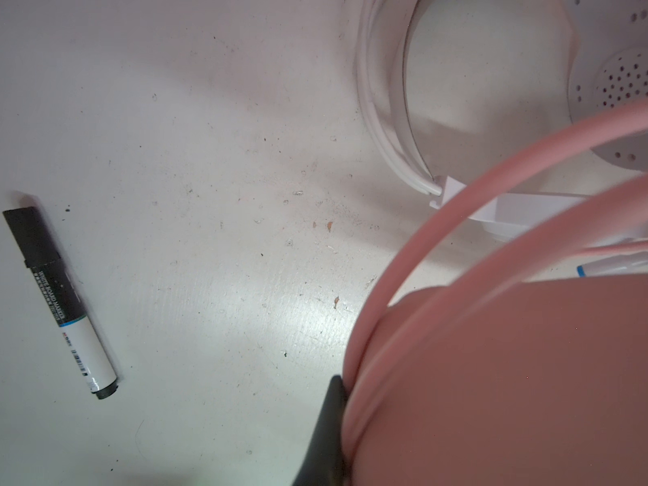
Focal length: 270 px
[INFO] estimated depth of pixel <81, 320> (cm): 22.5
[INFO] estimated depth of the whiteboard marker at <64, 303> (cm): 21.8
[INFO] estimated depth of pixel <470, 106> (cm): 20.4
[INFO] estimated depth of pixel <311, 62> (cm): 19.5
[INFO] estimated depth of pixel <161, 167> (cm): 20.9
[INFO] estimated depth of pixel <439, 26> (cm): 19.0
[INFO] distance between the whiteboard marker at <64, 303> and pixel <374, 178> (cm): 24.5
